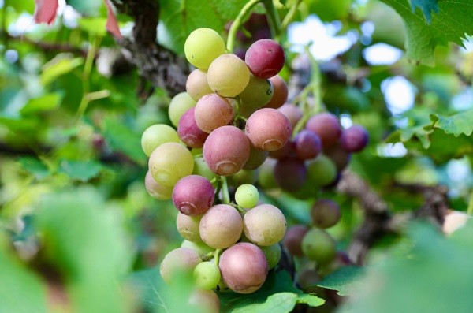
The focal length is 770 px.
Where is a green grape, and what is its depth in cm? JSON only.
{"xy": [170, 163], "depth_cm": 32.0}
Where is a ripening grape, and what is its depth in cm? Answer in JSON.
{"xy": [243, 267], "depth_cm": 29.4}
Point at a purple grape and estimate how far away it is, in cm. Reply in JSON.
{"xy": [193, 195], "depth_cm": 30.5}
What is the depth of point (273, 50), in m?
0.319
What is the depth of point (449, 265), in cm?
20.5
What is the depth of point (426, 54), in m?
0.399
